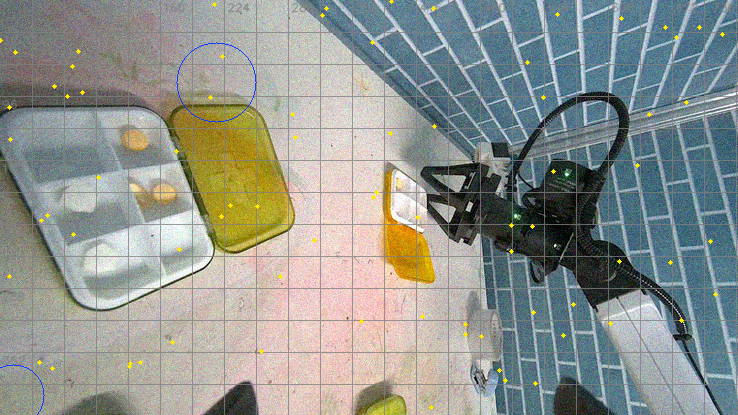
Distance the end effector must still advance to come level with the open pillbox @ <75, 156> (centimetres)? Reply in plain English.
The open pillbox @ <75, 156>: 9.1 cm.
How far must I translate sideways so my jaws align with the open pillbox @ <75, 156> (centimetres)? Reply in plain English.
17.1 cm left or so.
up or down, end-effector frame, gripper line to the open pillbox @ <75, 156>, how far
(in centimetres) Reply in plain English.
A correction of 4.2 cm up.
